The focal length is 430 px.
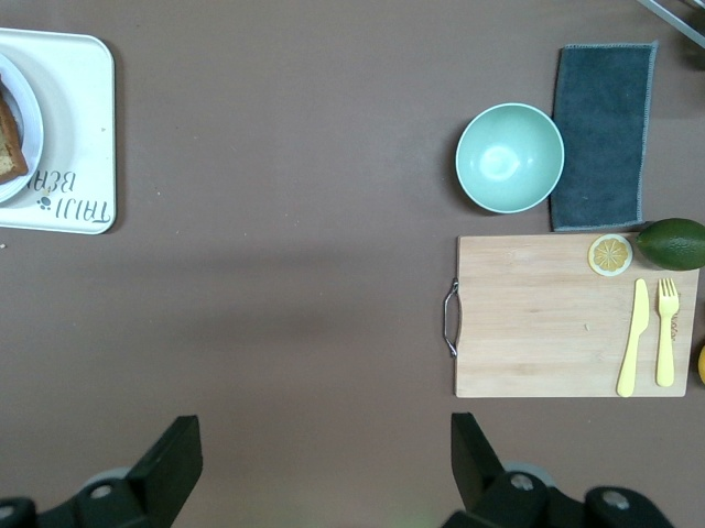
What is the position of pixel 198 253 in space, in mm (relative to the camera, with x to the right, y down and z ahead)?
(-224, -18, 611)

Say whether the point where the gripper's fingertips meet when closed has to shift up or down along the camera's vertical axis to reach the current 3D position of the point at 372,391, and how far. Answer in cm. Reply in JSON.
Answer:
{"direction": "down", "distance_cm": 12.7}

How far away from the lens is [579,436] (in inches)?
24.82

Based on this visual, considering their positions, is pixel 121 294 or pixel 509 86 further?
pixel 121 294

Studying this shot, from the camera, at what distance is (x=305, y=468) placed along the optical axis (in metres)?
0.66

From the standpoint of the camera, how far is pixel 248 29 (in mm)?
561

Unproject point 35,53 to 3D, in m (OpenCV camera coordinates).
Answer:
(-0.433, -0.289, 0.574)

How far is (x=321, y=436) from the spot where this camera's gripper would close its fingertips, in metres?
0.52

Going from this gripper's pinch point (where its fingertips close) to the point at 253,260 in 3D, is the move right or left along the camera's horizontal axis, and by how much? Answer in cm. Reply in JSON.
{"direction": "left", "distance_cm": 13.4}

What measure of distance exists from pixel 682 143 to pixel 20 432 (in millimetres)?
1060

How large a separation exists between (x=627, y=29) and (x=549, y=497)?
651 mm

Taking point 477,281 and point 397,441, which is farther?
point 397,441

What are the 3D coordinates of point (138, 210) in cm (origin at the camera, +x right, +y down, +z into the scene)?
(-30.9, -7.9, 60.5)

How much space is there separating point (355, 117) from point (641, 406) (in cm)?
58.8

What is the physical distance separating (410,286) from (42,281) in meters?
0.54

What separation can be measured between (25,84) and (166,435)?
0.66 meters

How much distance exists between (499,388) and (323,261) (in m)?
0.32

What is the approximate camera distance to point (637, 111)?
1.829ft

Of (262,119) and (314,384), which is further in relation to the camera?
(314,384)

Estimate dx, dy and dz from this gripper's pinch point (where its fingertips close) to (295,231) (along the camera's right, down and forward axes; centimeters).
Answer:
(-7.3, -10.8, 43.8)

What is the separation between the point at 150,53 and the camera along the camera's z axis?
0.57 metres

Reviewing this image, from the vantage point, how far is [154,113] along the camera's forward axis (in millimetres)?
584

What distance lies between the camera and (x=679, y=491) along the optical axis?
0.64 metres

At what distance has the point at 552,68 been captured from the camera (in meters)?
0.56

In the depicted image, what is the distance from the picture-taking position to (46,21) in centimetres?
57.0
